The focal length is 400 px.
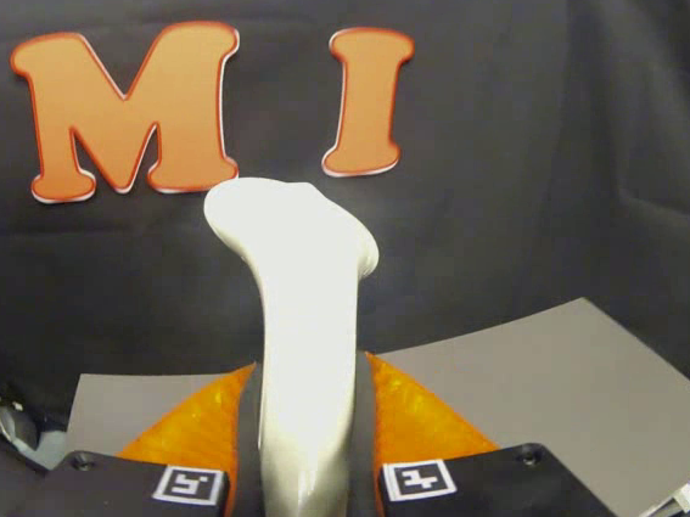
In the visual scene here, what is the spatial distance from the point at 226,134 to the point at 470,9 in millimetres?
602

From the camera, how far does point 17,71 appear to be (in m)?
0.416

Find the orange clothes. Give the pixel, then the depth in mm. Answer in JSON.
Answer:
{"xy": [425, 431], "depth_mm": 98}

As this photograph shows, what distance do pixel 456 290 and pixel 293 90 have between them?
748 millimetres

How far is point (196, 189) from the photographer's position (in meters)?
0.676

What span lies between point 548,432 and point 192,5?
30.59 inches

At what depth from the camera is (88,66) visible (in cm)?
46.7

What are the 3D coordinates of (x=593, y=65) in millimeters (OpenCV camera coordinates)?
(665, -535, 769)

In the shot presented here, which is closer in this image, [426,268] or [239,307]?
[239,307]

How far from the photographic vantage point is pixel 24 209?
564 millimetres

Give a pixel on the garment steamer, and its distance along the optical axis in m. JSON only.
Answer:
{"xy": [298, 335], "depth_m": 0.125}

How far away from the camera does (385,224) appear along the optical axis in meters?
0.876

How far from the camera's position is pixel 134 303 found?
76.6 centimetres

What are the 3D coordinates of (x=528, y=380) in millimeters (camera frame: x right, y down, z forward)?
(168, 132, 324)

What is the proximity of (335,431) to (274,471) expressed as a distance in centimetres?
2.3

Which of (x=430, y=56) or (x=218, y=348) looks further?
(x=218, y=348)

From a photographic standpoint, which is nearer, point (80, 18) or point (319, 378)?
point (319, 378)

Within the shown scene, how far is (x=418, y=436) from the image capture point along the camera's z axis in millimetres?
96

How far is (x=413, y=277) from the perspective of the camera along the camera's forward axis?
1002 millimetres
